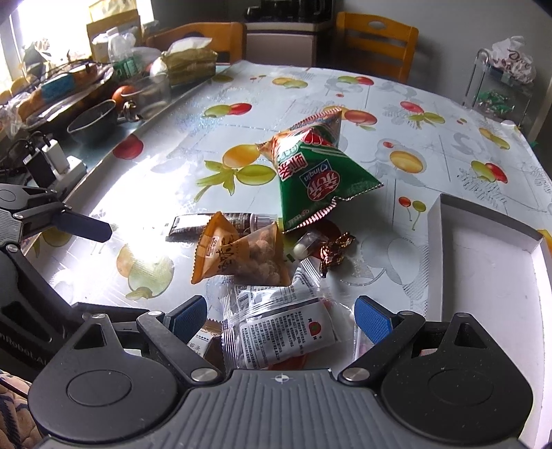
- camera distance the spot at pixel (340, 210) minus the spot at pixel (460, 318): 0.210m
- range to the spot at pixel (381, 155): 0.353m
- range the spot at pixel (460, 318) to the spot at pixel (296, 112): 0.440m
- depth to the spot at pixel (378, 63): 1.066m
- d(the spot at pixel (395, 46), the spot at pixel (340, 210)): 1.265m
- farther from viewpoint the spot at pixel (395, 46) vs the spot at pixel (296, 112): the spot at pixel (395, 46)
